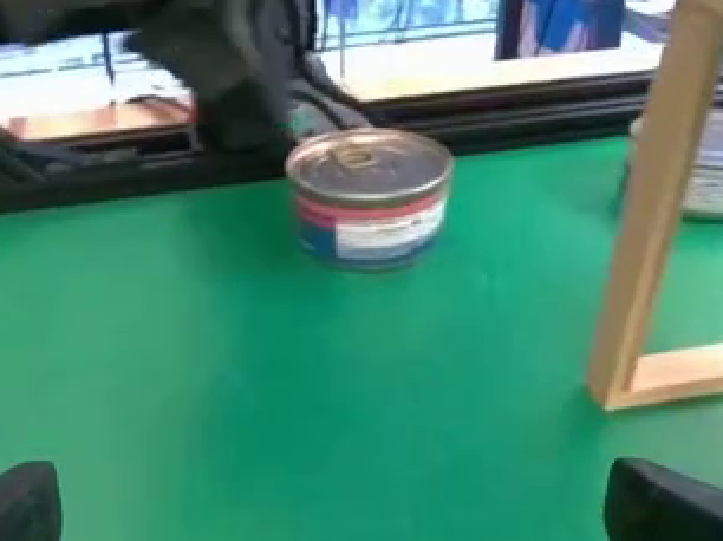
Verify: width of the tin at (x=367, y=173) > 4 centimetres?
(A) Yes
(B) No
A

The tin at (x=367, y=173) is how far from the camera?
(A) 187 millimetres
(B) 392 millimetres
B

